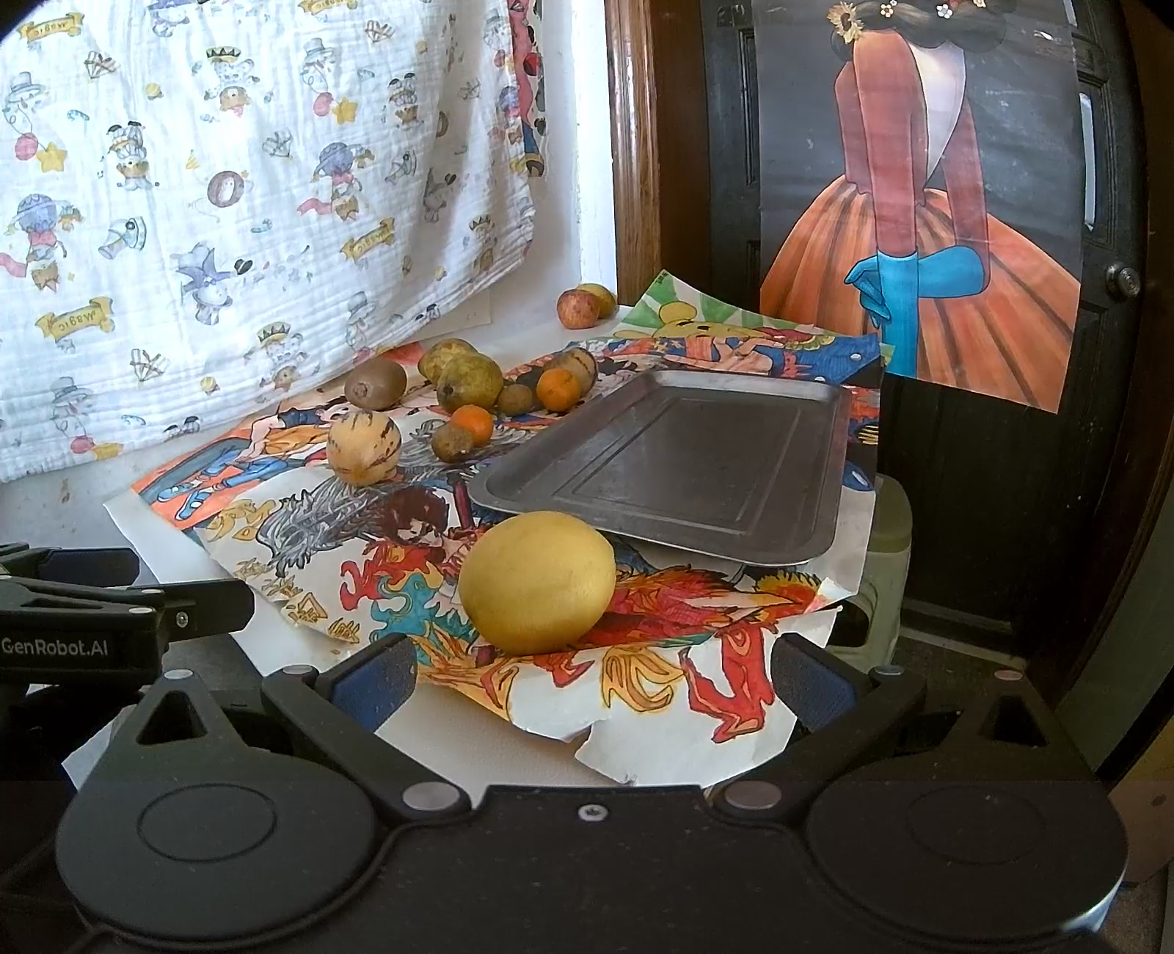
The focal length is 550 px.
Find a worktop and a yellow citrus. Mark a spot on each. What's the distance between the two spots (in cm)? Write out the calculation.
Worktop: pixel (456, 742), depth ≈ 17.7 cm
Yellow citrus: pixel (538, 582), depth ≈ 19.3 cm
Difference across the image ≈ 6.3 cm
Depth difference = 19.3 - 17.7 = 1.6 cm
Total distance = √(difference across the image² + depth difference²) = √(6.3² + 1.6²) = 6.5 cm
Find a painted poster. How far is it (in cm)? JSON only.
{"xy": [940, 221], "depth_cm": 68.3}
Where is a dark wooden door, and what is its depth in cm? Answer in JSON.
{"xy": [991, 478], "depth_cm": 82.4}
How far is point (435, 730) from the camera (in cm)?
18.1
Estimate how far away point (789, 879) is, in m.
0.04
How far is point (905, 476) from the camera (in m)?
0.92
